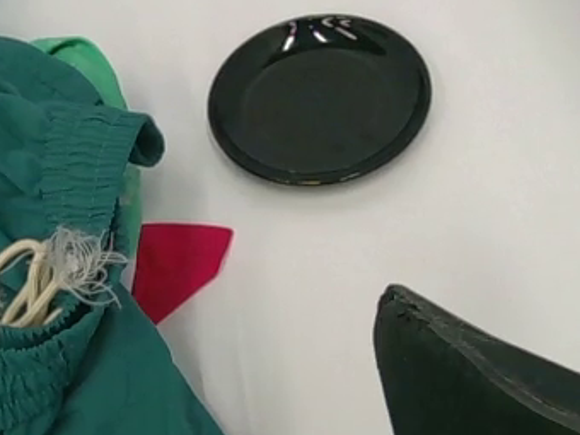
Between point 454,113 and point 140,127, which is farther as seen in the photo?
point 454,113

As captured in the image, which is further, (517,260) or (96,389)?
(517,260)

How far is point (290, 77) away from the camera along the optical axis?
0.474 metres

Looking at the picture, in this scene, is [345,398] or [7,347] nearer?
[7,347]

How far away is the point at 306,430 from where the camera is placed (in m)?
0.360

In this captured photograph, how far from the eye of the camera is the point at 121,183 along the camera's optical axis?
0.316 m

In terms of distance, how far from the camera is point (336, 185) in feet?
1.429

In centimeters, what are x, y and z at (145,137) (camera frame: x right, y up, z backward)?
(-7.9, 4.4, -35.2)

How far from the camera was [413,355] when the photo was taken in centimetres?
12.4

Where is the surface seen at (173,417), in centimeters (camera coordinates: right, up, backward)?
(-5.8, -9.9, -32.2)

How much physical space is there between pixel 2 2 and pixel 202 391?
0.421 meters

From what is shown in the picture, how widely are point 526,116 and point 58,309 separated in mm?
319

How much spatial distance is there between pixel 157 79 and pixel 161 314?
0.197 metres

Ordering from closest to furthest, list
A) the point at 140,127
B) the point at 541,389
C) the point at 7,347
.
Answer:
the point at 541,389 < the point at 7,347 < the point at 140,127

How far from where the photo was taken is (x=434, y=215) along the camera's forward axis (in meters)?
0.418

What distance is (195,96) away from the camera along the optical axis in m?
0.489

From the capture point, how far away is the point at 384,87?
18.09 inches

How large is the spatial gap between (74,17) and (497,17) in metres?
0.341

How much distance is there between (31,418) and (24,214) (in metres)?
0.101

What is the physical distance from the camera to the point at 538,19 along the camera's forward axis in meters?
0.491

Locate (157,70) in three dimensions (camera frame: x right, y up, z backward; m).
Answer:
(-0.104, 0.115, -0.508)

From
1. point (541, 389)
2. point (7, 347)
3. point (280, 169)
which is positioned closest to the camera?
point (541, 389)

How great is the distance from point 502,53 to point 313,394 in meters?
0.272
